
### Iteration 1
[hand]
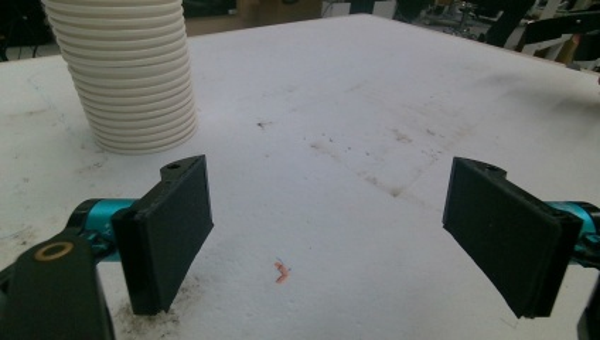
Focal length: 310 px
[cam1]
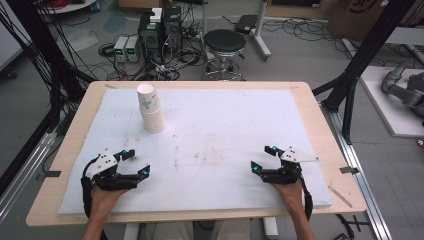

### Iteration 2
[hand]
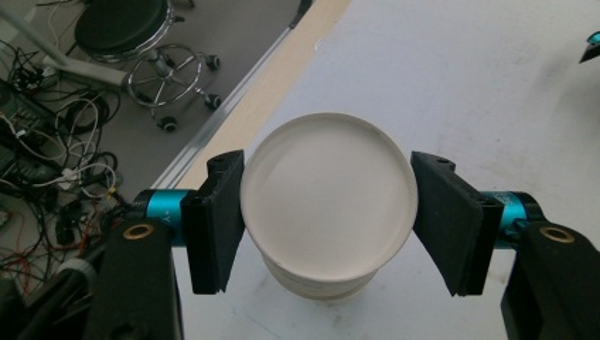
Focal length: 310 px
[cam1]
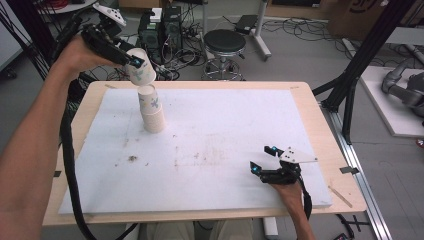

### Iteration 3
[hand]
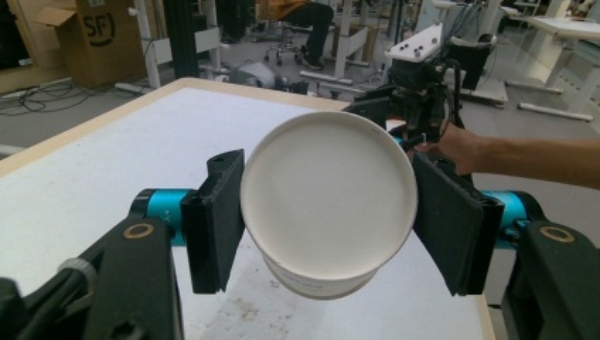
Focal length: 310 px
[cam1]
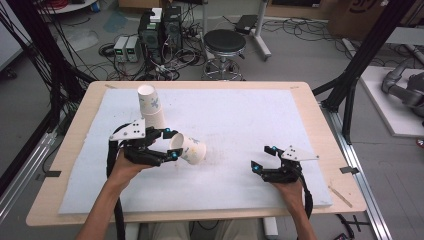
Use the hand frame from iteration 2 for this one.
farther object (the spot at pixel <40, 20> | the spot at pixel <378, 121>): The spot at pixel <40, 20>
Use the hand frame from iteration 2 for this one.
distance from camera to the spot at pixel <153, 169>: 50.3 inches
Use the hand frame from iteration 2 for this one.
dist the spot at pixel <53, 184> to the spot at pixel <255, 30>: 44.8 inches
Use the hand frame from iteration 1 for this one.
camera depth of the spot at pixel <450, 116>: 11.6 inches
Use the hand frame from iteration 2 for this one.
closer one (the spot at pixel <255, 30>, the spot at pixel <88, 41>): The spot at pixel <88, 41>
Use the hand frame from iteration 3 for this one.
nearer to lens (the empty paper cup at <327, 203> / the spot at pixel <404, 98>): The empty paper cup at <327, 203>
